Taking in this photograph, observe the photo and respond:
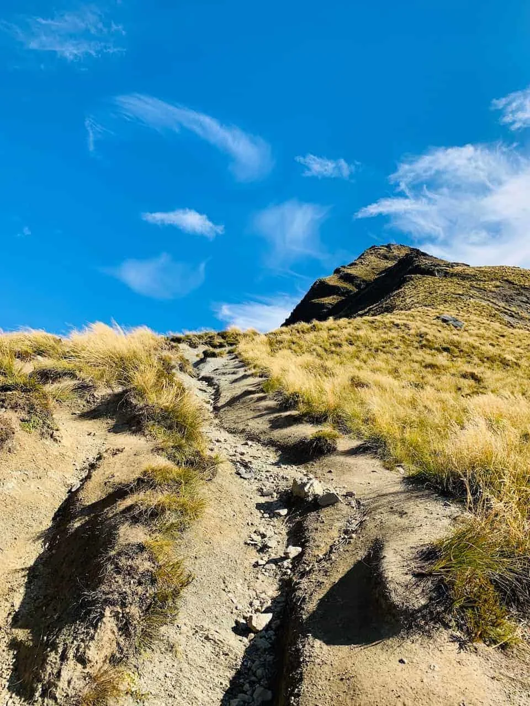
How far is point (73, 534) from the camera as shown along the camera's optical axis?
432 centimetres

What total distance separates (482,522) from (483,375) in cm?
1714

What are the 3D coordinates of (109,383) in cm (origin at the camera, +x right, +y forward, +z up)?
(-327, 814, -64)

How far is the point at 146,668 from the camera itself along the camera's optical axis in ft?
10.0

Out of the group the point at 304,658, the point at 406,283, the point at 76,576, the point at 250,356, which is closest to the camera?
the point at 304,658

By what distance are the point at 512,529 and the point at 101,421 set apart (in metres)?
6.30

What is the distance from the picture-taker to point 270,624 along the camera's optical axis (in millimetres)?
3682

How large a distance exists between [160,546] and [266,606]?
1.24 m

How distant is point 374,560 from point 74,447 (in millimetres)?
4699

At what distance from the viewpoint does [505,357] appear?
2288cm

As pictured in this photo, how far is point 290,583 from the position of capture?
4113 millimetres

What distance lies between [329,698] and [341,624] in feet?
2.20

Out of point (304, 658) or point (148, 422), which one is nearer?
point (304, 658)

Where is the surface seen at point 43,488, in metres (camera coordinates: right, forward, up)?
(-2.92, 5.11, -1.79)

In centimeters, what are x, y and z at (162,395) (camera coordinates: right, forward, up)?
(-198, 750, -83)

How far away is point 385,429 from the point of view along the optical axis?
7.78 meters

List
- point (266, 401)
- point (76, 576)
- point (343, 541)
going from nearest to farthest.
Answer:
point (76, 576), point (343, 541), point (266, 401)

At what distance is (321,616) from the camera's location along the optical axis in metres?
3.41

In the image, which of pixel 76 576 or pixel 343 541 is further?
pixel 343 541

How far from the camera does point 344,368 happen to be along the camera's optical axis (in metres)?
15.4

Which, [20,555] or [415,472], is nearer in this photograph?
[20,555]

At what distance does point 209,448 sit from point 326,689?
16.6 feet

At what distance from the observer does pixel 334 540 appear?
4609mm
